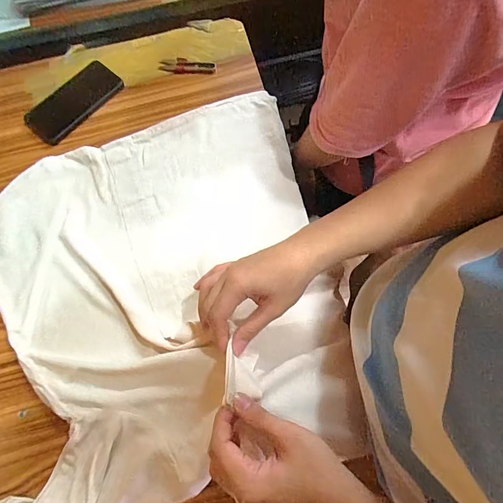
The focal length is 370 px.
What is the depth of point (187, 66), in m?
0.659
